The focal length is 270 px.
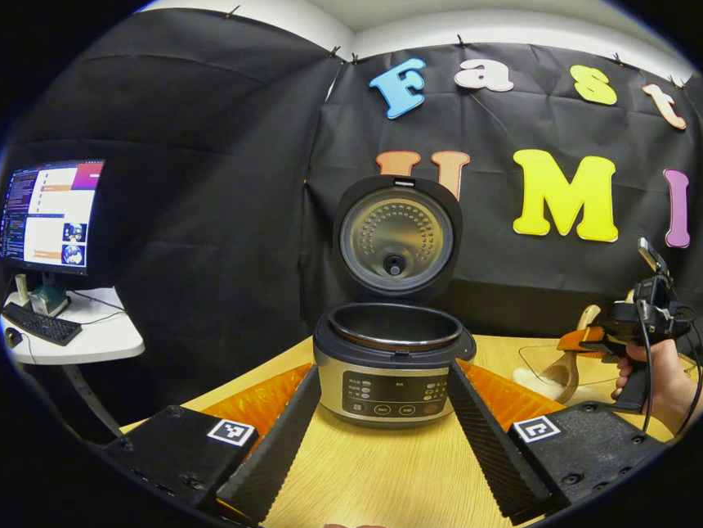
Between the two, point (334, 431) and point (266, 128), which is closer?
point (334, 431)

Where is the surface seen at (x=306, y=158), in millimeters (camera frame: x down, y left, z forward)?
(-464, 189, 932)

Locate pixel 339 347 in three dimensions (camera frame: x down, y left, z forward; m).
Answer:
(0.107, 0.015, 0.281)

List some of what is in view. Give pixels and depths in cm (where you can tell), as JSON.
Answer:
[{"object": "monitor", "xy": [52, 214]}, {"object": "rice cooker", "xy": [389, 369], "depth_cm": 24.7}, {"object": "inner pot", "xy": [396, 326], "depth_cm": 42.6}]

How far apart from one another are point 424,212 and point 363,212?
0.102 meters

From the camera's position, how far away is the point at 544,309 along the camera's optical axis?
587 mm

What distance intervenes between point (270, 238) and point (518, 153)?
87.1 cm

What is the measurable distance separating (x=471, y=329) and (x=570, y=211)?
504 mm

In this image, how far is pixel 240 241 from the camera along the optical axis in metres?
0.809

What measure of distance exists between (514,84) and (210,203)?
112.3 centimetres

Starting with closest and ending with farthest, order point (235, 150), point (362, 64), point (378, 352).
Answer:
point (378, 352) → point (235, 150) → point (362, 64)

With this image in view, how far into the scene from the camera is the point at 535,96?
51.7cm

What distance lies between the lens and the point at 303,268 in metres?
0.957

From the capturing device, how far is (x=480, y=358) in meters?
0.519

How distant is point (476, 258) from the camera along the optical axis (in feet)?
2.229

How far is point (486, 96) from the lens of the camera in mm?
620

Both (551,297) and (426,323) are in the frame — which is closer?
(426,323)

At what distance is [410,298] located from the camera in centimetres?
45.5
